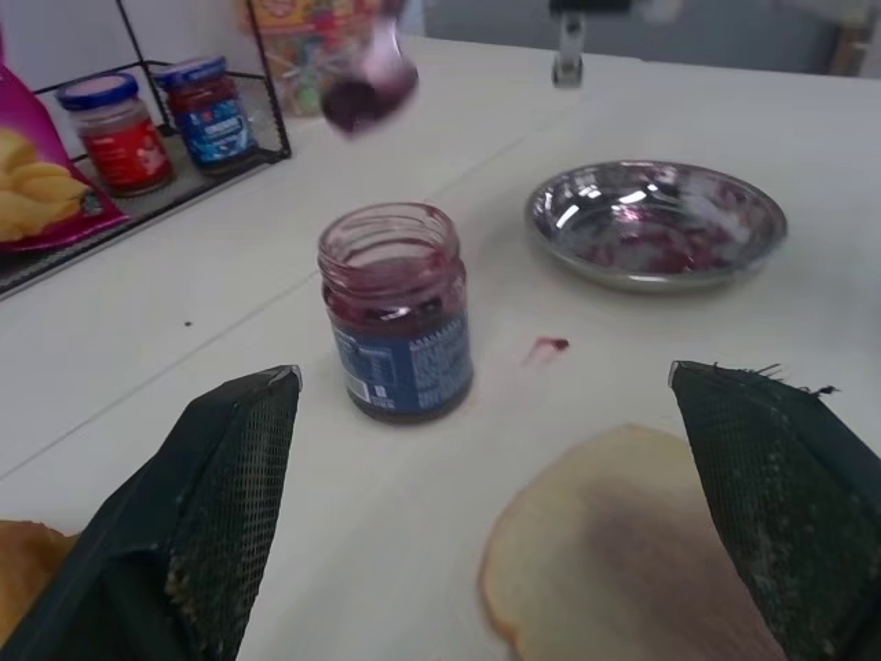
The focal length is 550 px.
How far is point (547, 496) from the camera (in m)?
0.19
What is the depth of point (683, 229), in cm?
32.4
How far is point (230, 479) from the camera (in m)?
0.07
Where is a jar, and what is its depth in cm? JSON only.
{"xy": [397, 332], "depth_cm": 20.0}
